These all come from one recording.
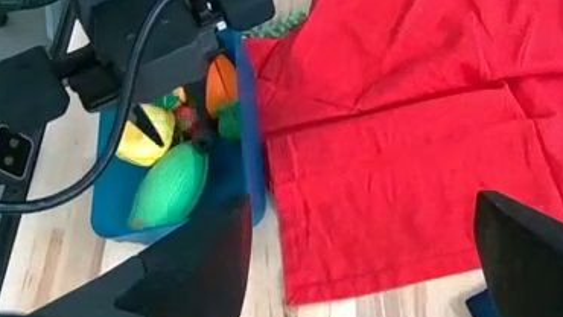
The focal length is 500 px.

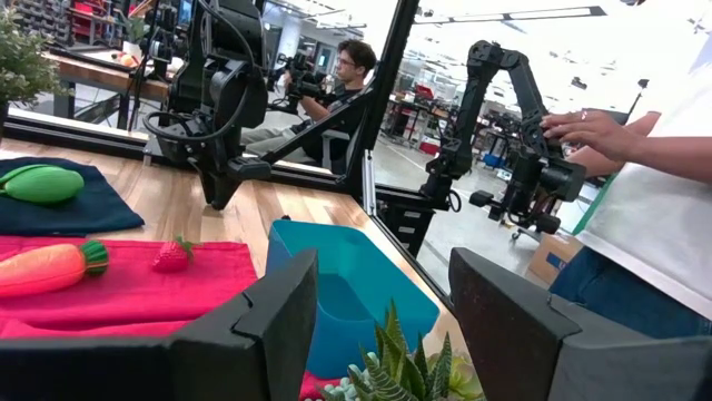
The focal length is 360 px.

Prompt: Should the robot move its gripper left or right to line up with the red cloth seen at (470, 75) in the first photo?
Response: right

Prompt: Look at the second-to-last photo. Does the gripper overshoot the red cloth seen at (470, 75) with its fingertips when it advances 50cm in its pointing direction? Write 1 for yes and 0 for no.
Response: 1

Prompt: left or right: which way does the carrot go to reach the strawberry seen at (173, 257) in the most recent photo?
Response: right

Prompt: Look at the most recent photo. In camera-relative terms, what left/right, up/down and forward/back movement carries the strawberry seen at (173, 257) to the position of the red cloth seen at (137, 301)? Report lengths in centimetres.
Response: 0.3cm left, 3.1cm down and 6.0cm back

